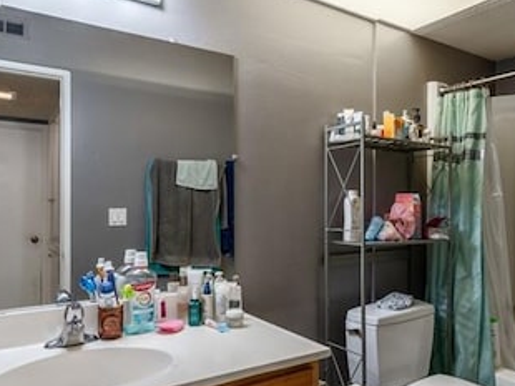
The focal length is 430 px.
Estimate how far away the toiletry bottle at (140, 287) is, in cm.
142.2
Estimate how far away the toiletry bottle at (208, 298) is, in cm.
155.0
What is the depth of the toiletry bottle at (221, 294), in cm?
152.3
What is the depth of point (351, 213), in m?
1.870
